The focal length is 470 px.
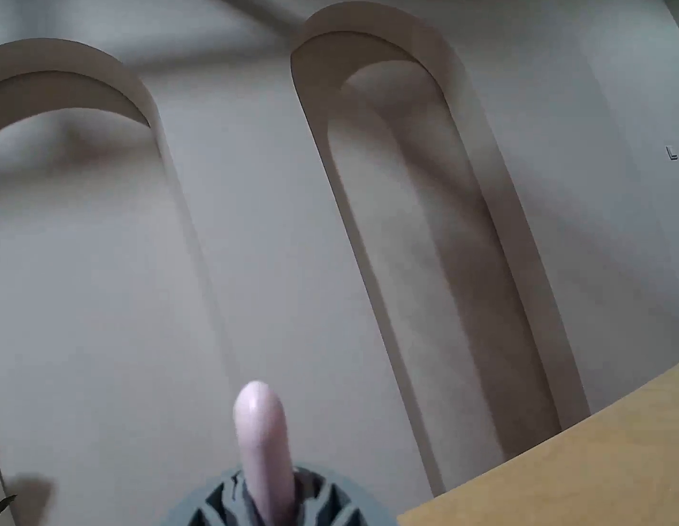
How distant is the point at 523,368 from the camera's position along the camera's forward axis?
2.200 metres

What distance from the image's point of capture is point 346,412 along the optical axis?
1651 mm

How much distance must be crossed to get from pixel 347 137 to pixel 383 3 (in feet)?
2.057

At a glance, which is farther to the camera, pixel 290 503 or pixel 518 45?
pixel 518 45

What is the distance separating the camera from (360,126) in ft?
7.231

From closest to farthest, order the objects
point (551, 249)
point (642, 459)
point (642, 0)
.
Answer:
point (642, 459)
point (551, 249)
point (642, 0)

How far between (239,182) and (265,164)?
0.124 metres

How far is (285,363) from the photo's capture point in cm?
161.2

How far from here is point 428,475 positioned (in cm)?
186.9

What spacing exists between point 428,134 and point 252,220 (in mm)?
1094

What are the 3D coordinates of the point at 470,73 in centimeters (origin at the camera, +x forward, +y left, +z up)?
(226.6, -61.7, 89.5)

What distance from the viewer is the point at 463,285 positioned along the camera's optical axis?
86.54 inches

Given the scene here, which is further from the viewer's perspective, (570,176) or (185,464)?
(570,176)

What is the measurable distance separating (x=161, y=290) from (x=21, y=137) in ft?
2.565

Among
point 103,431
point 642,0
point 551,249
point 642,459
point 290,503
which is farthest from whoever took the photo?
point 642,0

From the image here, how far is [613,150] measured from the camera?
2.541 m

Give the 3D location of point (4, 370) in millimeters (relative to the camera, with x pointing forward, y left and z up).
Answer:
(1388, 1146, -343)

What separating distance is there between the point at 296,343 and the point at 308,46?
1393 millimetres

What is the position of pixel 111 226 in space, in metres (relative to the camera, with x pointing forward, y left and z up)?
(1.634, 0.827, 0.152)

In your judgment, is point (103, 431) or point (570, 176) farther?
point (570, 176)

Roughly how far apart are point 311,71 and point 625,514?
2.136 metres

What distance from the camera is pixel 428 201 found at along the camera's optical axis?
224.5cm

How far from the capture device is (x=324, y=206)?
1806 mm
